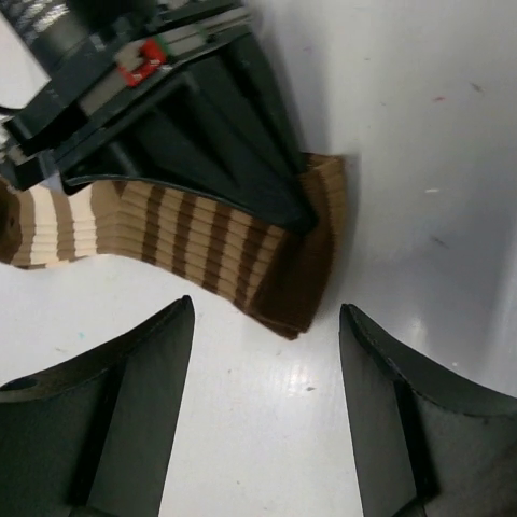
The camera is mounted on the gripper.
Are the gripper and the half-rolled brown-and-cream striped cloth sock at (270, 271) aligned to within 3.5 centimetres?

yes

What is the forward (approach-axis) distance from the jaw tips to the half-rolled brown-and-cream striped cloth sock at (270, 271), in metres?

about 0.036 metres

